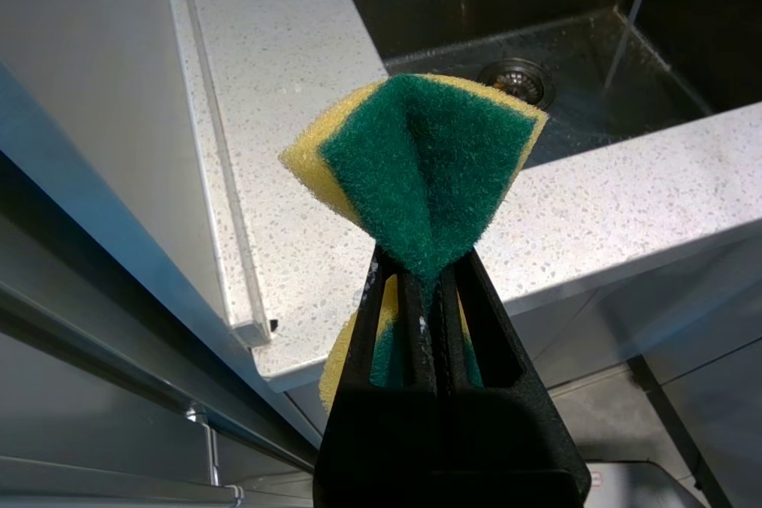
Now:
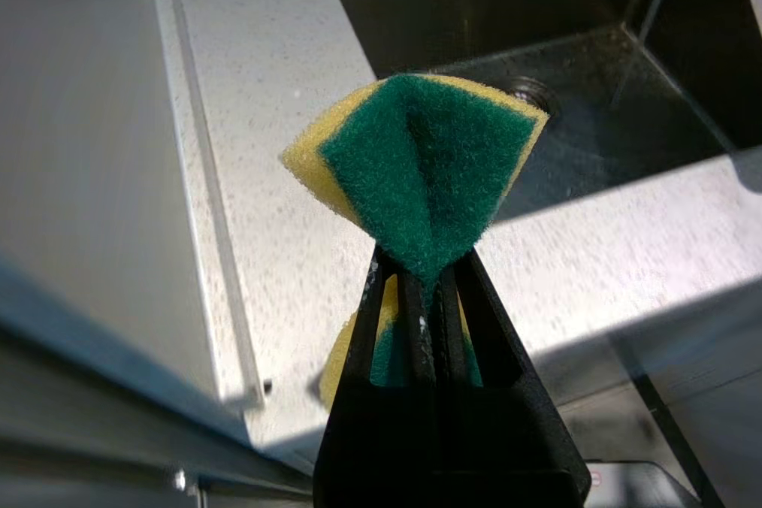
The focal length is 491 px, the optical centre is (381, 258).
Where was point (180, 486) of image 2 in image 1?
[192, 419]
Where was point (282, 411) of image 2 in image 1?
[287, 347]
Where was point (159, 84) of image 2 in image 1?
[171, 45]
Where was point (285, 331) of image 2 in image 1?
[290, 275]
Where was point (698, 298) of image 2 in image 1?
[680, 245]
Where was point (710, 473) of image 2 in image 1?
[703, 449]
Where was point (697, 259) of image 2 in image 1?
[680, 210]
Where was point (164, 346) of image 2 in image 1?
[182, 259]
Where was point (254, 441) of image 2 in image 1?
[261, 374]
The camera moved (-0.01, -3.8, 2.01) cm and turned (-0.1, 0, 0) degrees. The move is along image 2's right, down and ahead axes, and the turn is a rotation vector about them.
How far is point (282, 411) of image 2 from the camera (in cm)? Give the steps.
Match in image 1: (287, 347)
Lens distortion: small
Corrected for the turn = (287, 347) rotated by (0.1, 0, 0) degrees = (287, 346)
Parallax in y = 346 - 411 = -65 px
Pixels from centre = 346 - 258 = 88 px
Depth = (focal length * move down - pixels from centre * move ahead) / parallax = (491 * (-3.8) - 88 * 2.01) / (-65) = (-1865.8 - 176.88) / (-65) = -2042.68 / (-65) = 31.4 cm
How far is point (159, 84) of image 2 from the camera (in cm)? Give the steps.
Match in image 1: (171, 45)
Lens distortion: small
Corrected for the turn = (171, 45) rotated by (0.1, 0, 0) degrees = (171, 44)
Parallax in y = 44 - 84 = -40 px
Pixels from centre = 44 - 258 = -214 px
Depth = (focal length * move down - pixels from centre * move ahead) / parallax = (491 * (-3.8) - (-214) * 2.01) / (-40) = (-1865.8 - (-430.14)) / (-40) = -1435.66 / (-40) = 35.9 cm
